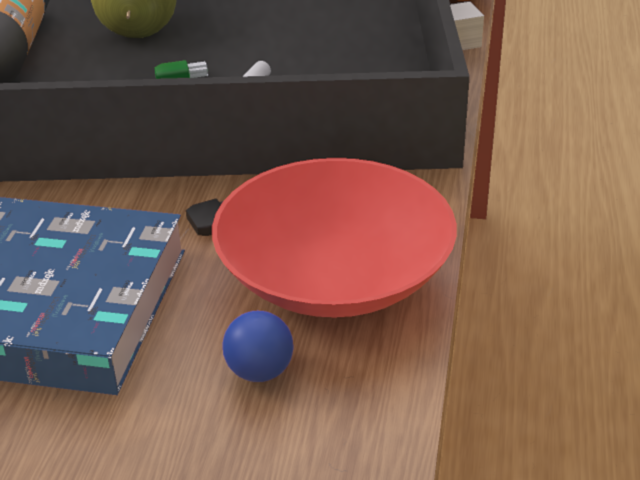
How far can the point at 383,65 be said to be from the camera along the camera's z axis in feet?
2.961

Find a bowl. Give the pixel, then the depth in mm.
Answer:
(334, 235), 714 mm

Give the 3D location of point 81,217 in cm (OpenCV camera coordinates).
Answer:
(-15.3, -1.4, 69.2)

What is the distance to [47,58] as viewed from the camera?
92.5cm

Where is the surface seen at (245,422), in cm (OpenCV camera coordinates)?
(-4.1, 9.9, 58.8)

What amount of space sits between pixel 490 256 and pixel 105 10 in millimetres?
947

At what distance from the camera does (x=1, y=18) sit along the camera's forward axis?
862mm

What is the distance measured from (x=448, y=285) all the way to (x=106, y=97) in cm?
26.7

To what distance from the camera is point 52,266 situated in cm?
65.3

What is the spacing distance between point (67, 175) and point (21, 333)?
0.200 metres

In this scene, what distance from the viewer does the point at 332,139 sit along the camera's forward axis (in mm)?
765

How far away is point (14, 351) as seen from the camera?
1.968 feet

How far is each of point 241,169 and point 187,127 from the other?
5.1cm

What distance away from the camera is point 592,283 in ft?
5.436

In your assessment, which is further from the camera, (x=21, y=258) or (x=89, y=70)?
(x=89, y=70)

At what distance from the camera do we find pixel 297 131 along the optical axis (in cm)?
76.0

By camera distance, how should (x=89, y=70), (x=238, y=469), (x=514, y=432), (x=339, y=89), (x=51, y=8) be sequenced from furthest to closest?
(x=514, y=432) > (x=51, y=8) > (x=89, y=70) > (x=339, y=89) > (x=238, y=469)

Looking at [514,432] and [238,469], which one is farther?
[514,432]
